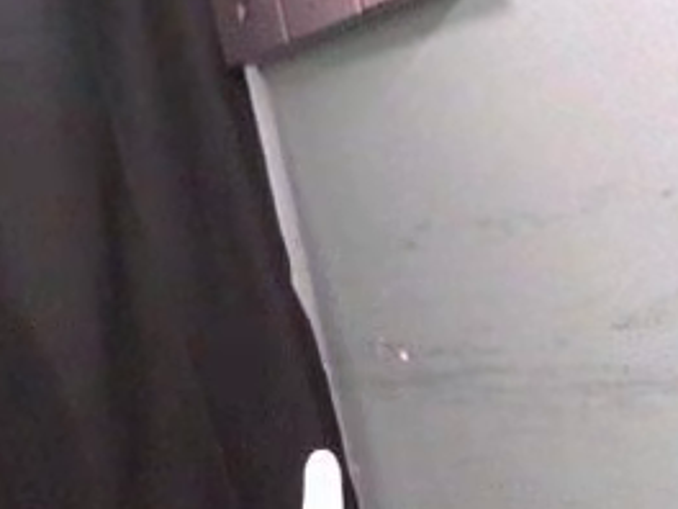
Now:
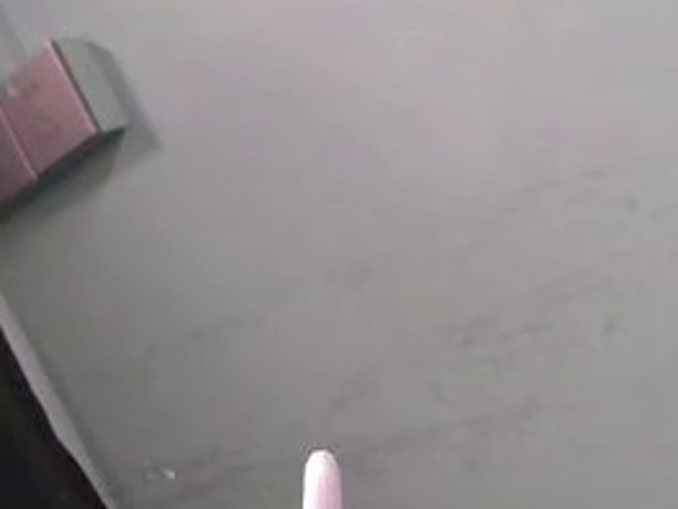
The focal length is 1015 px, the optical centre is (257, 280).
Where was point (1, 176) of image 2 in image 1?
[321, 2]
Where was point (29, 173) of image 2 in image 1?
[354, 5]
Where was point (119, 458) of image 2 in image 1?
[350, 325]
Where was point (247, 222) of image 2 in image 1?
[583, 110]
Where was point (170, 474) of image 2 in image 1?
[402, 355]
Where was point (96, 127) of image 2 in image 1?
out of view
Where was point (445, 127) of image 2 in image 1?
out of view
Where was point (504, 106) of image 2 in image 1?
out of view
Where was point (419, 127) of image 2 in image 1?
out of view
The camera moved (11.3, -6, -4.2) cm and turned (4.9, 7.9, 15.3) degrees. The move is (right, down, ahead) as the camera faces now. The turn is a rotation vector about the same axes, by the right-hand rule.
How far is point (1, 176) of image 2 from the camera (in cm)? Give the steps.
Same point in image 1: (321, 2)
Lens distortion: small
Without the rotation = (321, 2) rotated by (-4.9, -7.9, -15.3) degrees = (119, 103)
Parallax in x = 119 − 1 = 118 px
Pixels from centre = 119 − 257 = -138 px
Depth = (focal length × move right − pixels from centre × move ahead) ÷ parallax = (1015 × 11.3 − (-138) × (-4.2)) ÷ 118 = (11469.5 − 579.6) ÷ 118 = 10889.9 ÷ 118 = 92.3 cm
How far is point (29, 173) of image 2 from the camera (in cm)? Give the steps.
Same point in image 1: (354, 5)
Lens distortion: small
Without the rotation = (354, 5) rotated by (-4.9, -7.9, -15.3) degrees = (152, 98)
Parallax in x = 152 − 29 = 123 px
Pixels from centre = 152 − 257 = -105 px
Depth = (focal length × move right − pixels from centre × move ahead) ÷ parallax = (1015 × 11.3 − (-105) × (-4.2)) ÷ 123 = (11469.5 − 441) ÷ 123 = 11028.5 ÷ 123 = 89.7 cm
